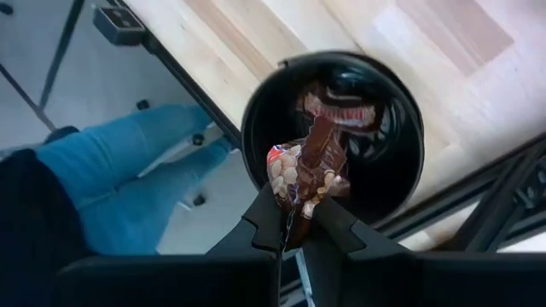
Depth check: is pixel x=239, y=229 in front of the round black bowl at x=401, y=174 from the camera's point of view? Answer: Yes
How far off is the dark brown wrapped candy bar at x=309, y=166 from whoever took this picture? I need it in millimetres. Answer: 86 mm from the camera.
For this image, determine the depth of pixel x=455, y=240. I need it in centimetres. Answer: Around 22.4 cm.
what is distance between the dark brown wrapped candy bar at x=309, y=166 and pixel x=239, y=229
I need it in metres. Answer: Close to 0.029 m.
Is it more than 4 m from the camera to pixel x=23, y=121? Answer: No
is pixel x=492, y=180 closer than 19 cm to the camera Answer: No
